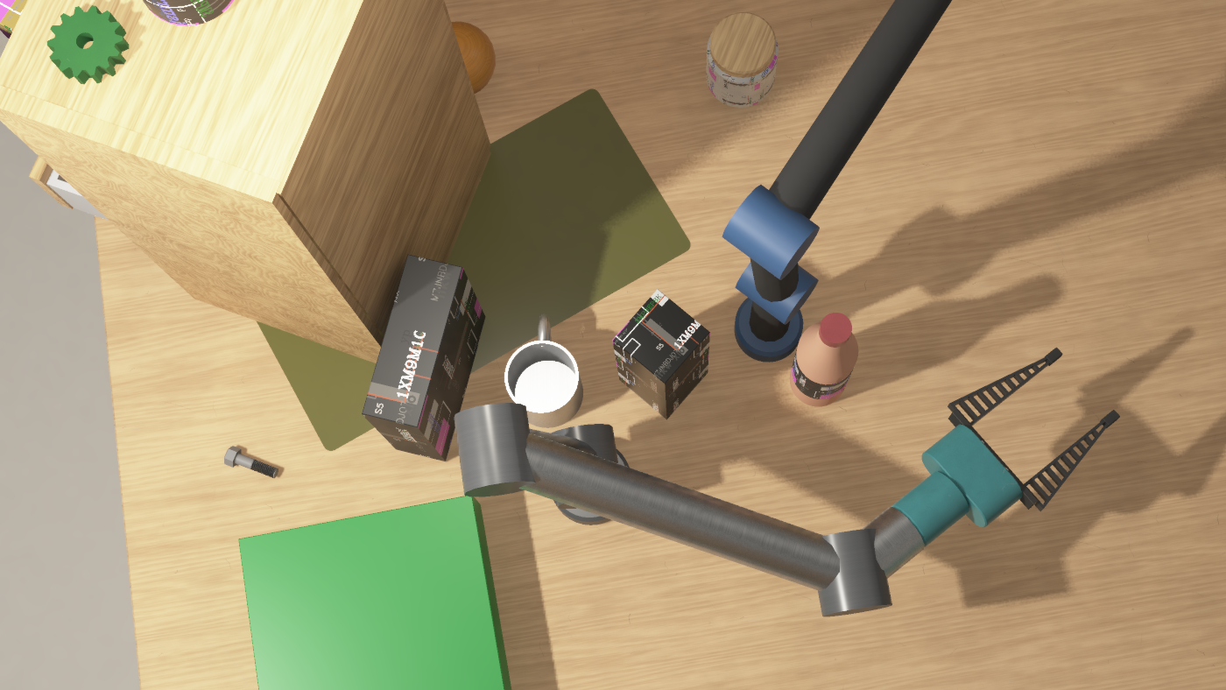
1. What's the as-the-crow-flies distance from the bolt at pixel (248, 462) to the box at pixel (662, 354)? (Unit: meters) Round it. Tell me briefly.
Approximately 0.5 metres.
2. Please tell me the depth of the box at pixel (662, 354) as seen from the camera. (Unit: meters) Round it. Tell me briefly.
1.7 metres, roughly.
3. what is distance of the mug at pixel (545, 380) to the camera
(Unit: meters) Round it. Tell me briefly.
Looks like 1.9 metres.
4. What's the camera depth reading for the bolt at pixel (248, 462)? (Unit: meters) Round it. Tell me briefly.
About 1.8 metres from the camera.
5. From where this photo was taken, how far away is the spot at pixel (468, 524)? (Unit: meters) Round it. Tell me briefly.
Looks like 1.7 metres.
6. Estimate the camera's range to the spot at pixel (889, 36). (Unit: meters) Round it. Tell me briefly.
The camera is 1.5 metres from the spot at pixel (889, 36).
7. What's the camera depth reading for the spot at pixel (461, 684)? (Unit: meters) Round it. Tell me briefly.
I'd estimate 1.7 metres.
